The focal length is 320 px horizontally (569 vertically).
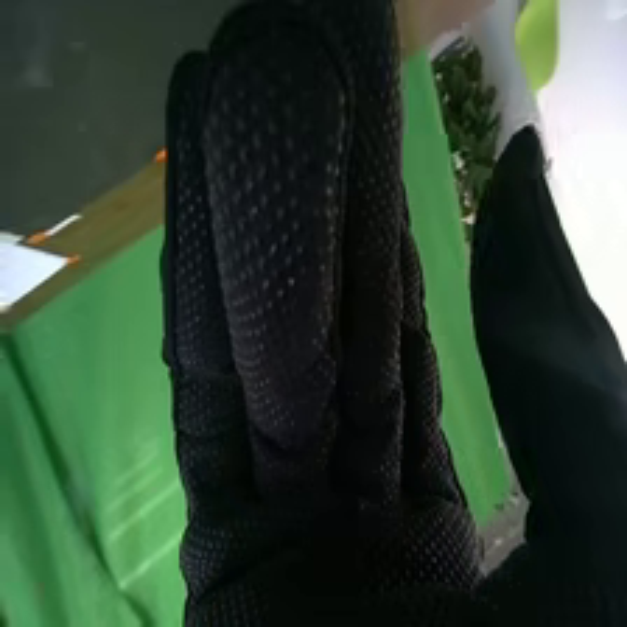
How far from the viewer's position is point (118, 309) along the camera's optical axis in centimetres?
116.5

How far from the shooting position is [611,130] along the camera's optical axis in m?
2.287

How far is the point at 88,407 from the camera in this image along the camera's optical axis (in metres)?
1.153

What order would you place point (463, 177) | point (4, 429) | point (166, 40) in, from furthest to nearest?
point (463, 177) → point (4, 429) → point (166, 40)

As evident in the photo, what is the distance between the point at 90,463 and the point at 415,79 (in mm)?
1486

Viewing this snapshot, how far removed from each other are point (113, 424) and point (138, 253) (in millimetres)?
369

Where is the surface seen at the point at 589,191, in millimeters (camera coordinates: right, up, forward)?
(2149, 532, 2474)

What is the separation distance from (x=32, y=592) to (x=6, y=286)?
122.1cm

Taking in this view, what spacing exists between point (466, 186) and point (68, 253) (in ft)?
8.980

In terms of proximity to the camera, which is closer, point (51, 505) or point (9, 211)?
point (9, 211)

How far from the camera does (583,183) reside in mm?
2477

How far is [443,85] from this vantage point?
2.527m

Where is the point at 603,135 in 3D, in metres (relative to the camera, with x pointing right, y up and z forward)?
(2.116, 0.731, 2.320)

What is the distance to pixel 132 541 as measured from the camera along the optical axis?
118.4 centimetres

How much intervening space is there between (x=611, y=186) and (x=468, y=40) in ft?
4.102

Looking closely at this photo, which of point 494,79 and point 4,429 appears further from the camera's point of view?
point 494,79

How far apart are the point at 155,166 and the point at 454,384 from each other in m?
1.235

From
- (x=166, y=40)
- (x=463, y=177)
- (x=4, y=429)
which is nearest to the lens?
(x=166, y=40)

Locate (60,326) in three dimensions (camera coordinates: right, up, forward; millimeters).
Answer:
(-930, -30, 1136)

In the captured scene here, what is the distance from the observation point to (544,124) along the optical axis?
2507 millimetres

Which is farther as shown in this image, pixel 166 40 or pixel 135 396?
pixel 135 396

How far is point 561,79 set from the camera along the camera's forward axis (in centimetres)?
230.4

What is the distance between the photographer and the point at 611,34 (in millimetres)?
2053
